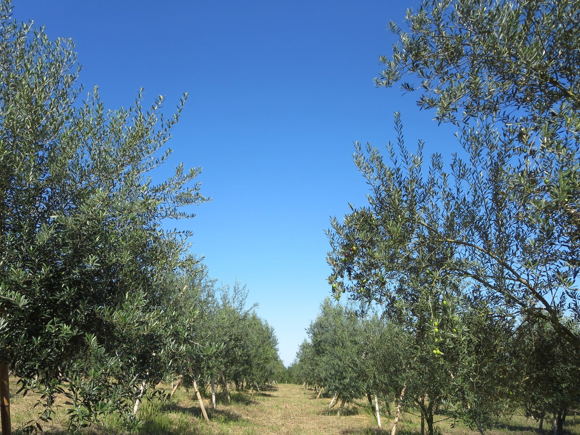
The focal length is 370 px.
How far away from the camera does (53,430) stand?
1214cm

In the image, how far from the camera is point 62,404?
1805 centimetres

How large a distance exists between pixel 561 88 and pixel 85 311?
750 centimetres

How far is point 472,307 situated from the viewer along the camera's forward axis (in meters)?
5.60

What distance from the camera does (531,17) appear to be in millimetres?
4965

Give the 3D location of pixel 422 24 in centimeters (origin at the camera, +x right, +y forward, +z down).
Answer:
(216, 598, -315)

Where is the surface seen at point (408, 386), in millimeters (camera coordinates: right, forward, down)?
(4446, 13758, 6348)

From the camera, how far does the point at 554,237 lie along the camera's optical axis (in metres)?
4.97

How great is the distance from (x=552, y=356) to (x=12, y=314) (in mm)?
8300

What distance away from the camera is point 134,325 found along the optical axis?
555 cm

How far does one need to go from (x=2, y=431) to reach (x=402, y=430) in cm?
2154

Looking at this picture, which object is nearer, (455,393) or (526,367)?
(526,367)

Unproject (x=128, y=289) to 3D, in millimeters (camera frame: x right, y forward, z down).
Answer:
(-2838, 6449, 1261)

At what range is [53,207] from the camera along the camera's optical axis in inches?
242

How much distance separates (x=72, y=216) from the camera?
18.9ft

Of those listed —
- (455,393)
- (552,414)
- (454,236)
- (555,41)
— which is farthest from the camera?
(552,414)

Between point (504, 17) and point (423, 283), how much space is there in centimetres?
410

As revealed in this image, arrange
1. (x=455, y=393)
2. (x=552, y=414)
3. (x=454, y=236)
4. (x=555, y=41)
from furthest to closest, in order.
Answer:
(x=552, y=414) → (x=455, y=393) → (x=454, y=236) → (x=555, y=41)

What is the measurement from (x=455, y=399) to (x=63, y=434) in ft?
37.6

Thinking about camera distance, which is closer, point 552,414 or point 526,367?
point 526,367

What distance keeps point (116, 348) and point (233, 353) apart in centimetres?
2526

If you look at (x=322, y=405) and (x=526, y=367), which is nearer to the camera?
(x=526, y=367)

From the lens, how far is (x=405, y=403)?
14.4 meters
